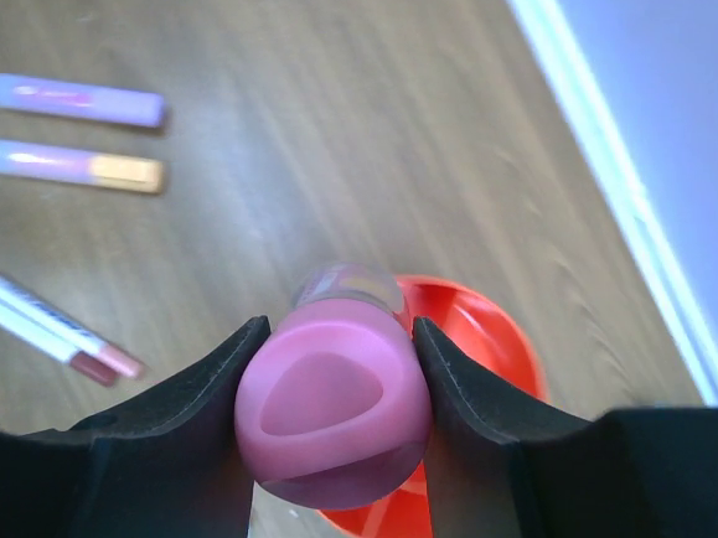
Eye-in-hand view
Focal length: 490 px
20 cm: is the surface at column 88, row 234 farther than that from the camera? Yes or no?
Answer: Yes.
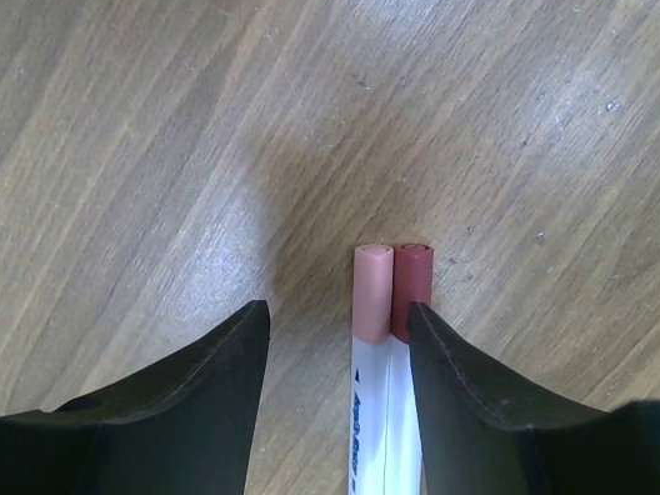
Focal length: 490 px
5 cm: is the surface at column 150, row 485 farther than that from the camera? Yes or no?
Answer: Yes.
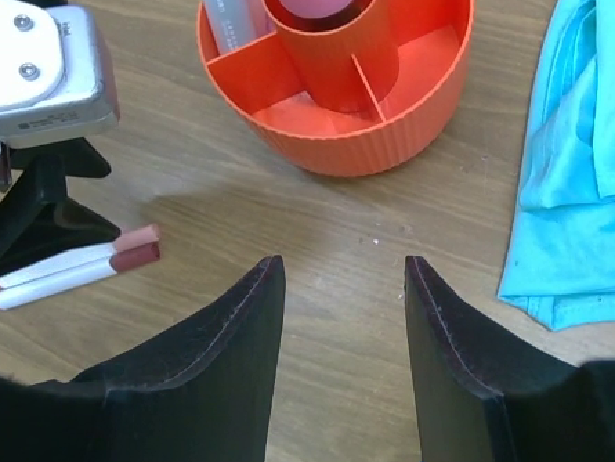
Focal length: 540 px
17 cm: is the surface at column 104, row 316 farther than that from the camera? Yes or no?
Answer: Yes.
